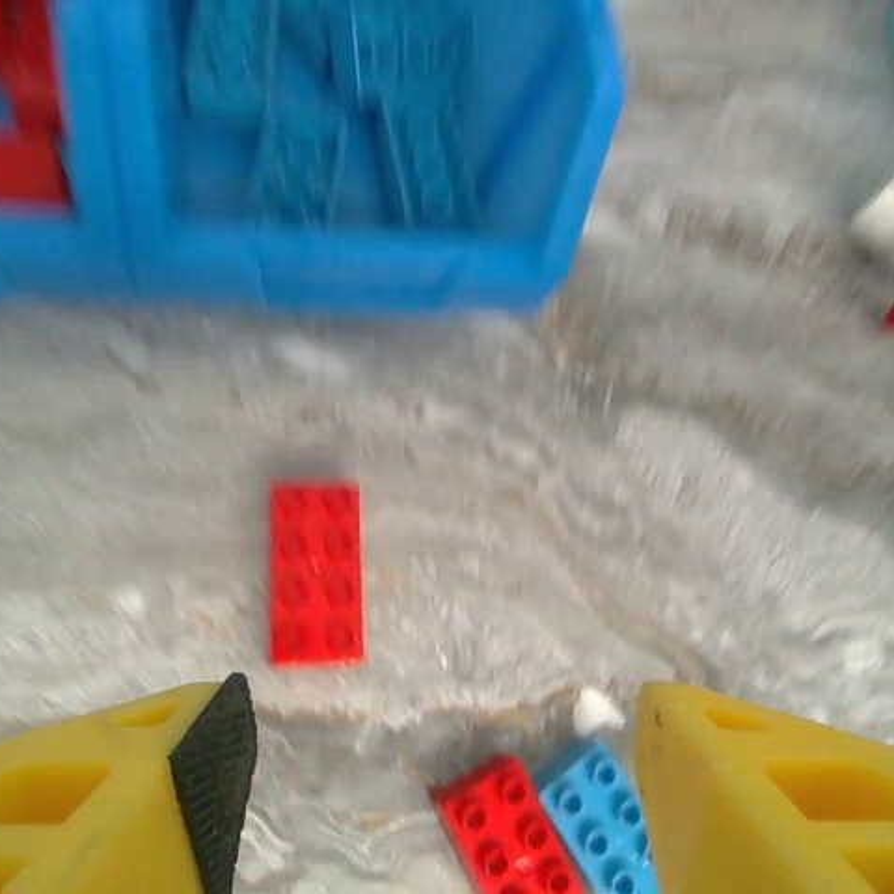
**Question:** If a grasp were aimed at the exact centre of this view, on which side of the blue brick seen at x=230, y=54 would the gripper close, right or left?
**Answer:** right

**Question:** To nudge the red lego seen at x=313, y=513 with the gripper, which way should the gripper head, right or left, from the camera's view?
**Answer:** left

